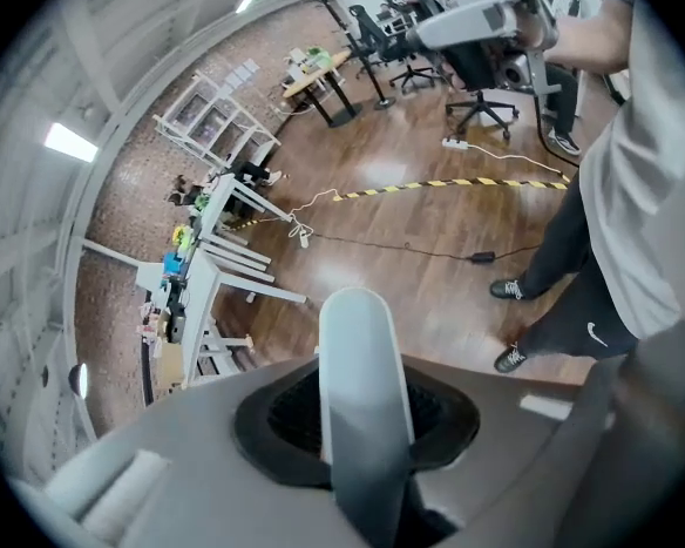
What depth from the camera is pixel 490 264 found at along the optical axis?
0.830 m

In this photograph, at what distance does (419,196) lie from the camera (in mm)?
1173

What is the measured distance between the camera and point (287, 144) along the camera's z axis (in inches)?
106.88

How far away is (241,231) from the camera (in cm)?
252.6

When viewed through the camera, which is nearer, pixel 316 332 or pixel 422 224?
pixel 422 224

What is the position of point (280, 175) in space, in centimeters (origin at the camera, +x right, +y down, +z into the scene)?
(-93.7, -147.9, 238.6)

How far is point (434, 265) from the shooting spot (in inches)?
39.55

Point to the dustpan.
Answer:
(358, 350)

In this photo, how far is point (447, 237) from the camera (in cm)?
100.2

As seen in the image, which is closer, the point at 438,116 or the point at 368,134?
the point at 438,116

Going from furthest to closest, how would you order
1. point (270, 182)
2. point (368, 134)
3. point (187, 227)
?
point (270, 182)
point (368, 134)
point (187, 227)

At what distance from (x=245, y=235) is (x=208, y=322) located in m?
1.392

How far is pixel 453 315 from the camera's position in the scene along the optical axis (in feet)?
2.882

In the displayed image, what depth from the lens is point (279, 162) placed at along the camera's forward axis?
2.603m

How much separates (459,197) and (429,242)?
0.397 m

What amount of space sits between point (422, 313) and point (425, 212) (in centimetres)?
68.5

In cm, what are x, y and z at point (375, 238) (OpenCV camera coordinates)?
(24.5, -25.9, 126.6)

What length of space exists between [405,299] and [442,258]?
0.343 metres
